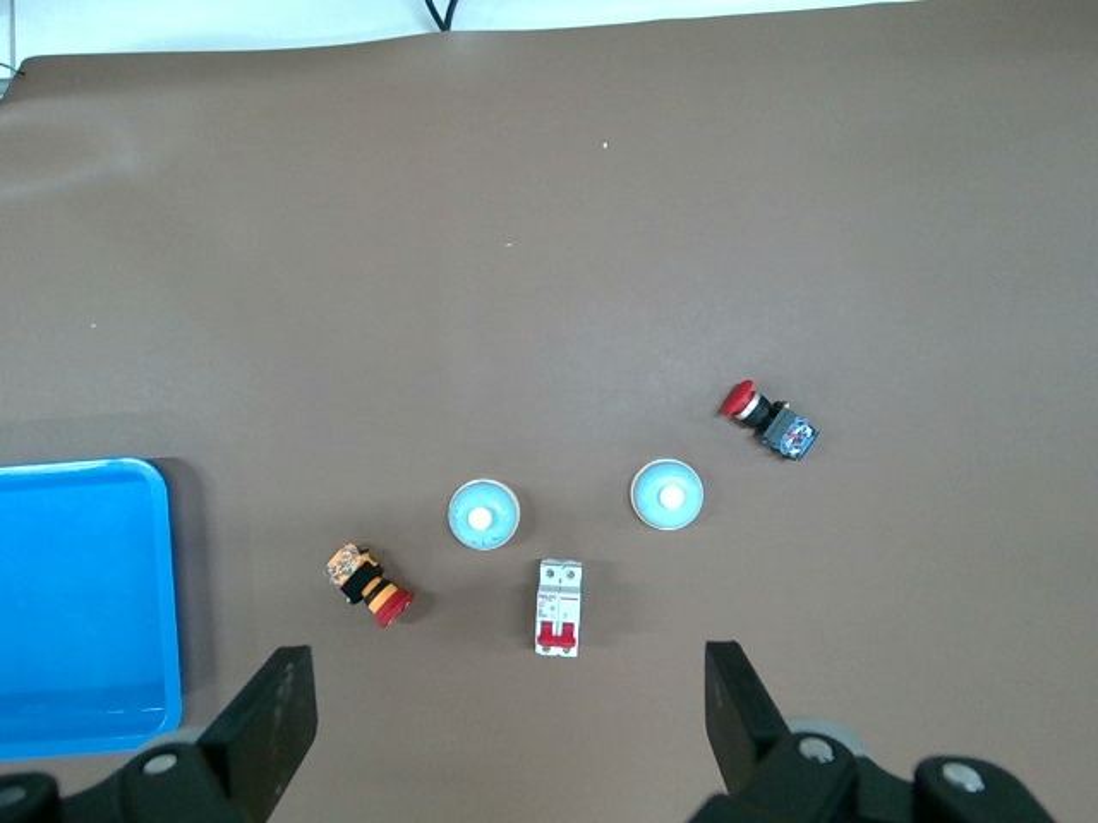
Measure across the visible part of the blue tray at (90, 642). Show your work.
True size ~ 26.1 cm
Edges: (74, 463), (92, 752)
Apparent size = sqrt((92 - 74)**2 + (752 - 463)**2) = 290 px
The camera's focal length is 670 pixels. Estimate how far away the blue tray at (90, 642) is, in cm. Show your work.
Distance = focal length * true size / apparent size = 670 * 26.1 / 290 = 60.3 cm
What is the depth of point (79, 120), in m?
0.629
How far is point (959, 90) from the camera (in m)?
0.595
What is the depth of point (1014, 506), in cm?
58.7
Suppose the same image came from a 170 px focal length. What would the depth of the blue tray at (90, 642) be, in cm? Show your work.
Distance = focal length * true size / apparent size = 170 * 26.1 / 290 = 15.3 cm
